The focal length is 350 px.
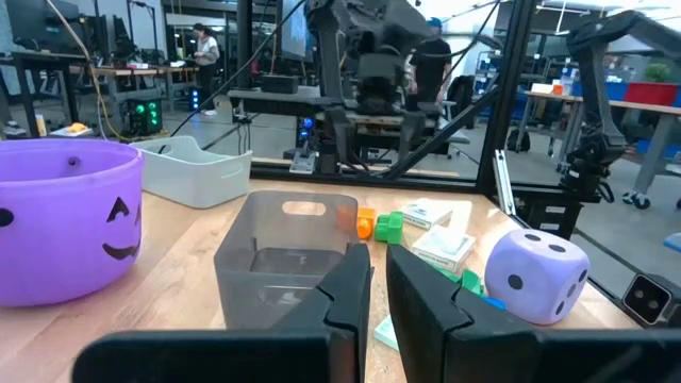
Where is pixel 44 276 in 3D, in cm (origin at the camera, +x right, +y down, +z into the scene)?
(-26.8, 7.2, 30.5)

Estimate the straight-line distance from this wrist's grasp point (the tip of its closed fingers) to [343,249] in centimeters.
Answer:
37.4

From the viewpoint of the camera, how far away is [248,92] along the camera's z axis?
1.116m

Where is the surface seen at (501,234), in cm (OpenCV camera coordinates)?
(27.0, 6.7, 58.6)

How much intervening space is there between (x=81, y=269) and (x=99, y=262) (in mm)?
15

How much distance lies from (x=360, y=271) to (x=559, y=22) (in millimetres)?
5380

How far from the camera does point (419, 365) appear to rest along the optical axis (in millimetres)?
75

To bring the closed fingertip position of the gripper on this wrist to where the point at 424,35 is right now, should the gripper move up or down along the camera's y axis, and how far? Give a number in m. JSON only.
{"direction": "up", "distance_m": 0.238}

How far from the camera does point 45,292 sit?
0.312 m

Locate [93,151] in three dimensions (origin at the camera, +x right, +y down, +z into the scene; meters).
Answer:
(-0.304, -0.053, 0.415)

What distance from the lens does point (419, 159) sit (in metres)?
0.747

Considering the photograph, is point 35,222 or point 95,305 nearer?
point 35,222

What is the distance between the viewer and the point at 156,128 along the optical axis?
4.265 m

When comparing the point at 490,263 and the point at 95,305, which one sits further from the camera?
the point at 490,263

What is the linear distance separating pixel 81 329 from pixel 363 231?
0.344 m

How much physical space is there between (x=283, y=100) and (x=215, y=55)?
392.8cm

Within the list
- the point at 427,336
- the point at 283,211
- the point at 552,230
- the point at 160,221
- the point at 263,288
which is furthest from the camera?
the point at 552,230

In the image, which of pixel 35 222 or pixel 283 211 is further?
pixel 283 211

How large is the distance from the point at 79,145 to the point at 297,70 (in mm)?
848

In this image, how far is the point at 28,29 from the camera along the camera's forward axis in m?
3.380

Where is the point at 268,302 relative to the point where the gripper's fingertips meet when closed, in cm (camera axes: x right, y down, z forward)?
(-7.3, 7.1, 17.9)

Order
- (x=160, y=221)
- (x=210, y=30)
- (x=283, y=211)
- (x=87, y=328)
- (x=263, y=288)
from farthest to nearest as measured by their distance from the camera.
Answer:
(x=210, y=30) → (x=160, y=221) → (x=283, y=211) → (x=87, y=328) → (x=263, y=288)

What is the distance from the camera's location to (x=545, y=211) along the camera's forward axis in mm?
788

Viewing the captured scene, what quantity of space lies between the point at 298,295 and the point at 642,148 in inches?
175.41

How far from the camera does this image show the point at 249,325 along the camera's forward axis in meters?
0.301

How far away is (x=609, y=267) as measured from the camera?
2095 millimetres

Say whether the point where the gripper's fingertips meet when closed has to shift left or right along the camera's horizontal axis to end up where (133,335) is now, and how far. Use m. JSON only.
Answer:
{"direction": "left", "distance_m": 0.032}
